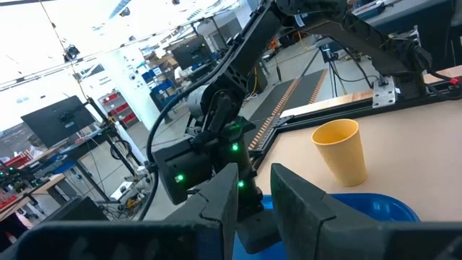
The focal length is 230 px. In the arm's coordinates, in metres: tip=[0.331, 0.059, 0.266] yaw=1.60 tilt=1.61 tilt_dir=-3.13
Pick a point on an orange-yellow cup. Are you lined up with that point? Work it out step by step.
Orange-yellow cup: at (340, 150)
Spot straight below the gripper: below the picture
Offset right in the picture ≈ 0.117 m
Offset up in the picture ≈ 0.273 m
Picture right, in the arm's axes = (cos(yaw), sin(yaw)) = (cos(1.60), sin(1.60)) = (-0.029, 1.000)
Picture up, in the arm's axes = (-sin(yaw), cos(yaw)) = (-1.000, -0.029)
Move = offset right × picture right + offset up × picture up = 0.117 × (-0.029, 1.000) + 0.273 × (-1.000, -0.029) = (-0.276, 0.109) m
Goal = tip + move = (0.331, 0.059) + (-0.276, 0.109) = (0.055, 0.168) m
Length of the move = √((-0.276)² + 0.109²) = 0.297 m
Lined up (within 0.02 m)? 0.297 ≥ 0.02, so no
